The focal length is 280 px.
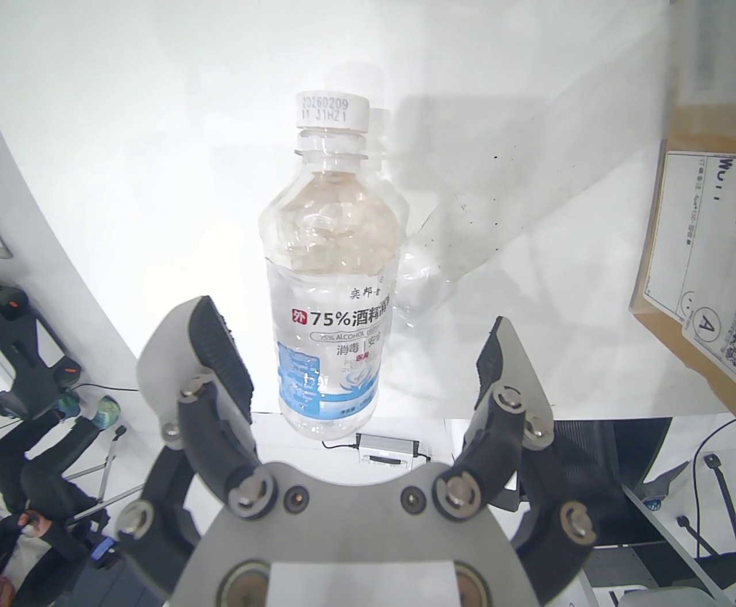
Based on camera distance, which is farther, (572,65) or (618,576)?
(618,576)

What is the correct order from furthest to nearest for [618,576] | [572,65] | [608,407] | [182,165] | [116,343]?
1. [116,343]
2. [618,576]
3. [608,407]
4. [182,165]
5. [572,65]

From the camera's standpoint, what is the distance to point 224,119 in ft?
0.465

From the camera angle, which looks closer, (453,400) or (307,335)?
(307,335)

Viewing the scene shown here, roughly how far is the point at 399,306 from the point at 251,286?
0.105 m

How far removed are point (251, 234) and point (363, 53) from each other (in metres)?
0.113

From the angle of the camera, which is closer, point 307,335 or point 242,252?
point 307,335

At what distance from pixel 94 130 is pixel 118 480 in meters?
2.899

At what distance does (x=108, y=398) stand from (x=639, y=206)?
2266 millimetres

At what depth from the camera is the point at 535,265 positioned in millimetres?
153

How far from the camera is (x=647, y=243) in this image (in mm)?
134

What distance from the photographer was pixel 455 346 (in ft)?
0.628

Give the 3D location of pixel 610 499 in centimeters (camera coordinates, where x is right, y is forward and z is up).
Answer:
(58.2, 57.4, -44.6)

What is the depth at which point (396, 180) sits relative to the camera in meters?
0.144

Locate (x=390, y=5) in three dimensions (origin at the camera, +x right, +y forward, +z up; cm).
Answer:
(1.4, 10.7, 12.7)

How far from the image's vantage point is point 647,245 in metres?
0.133

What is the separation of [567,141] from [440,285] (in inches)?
3.66

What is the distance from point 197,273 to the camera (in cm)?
19.8

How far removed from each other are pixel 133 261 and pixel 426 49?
0.235 m

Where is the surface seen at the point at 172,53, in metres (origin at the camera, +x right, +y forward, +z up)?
(-0.094, 0.128, 0.129)

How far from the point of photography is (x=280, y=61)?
12.4cm

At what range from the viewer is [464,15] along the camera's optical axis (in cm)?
10.5

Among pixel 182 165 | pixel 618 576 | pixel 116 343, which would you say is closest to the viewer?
pixel 182 165
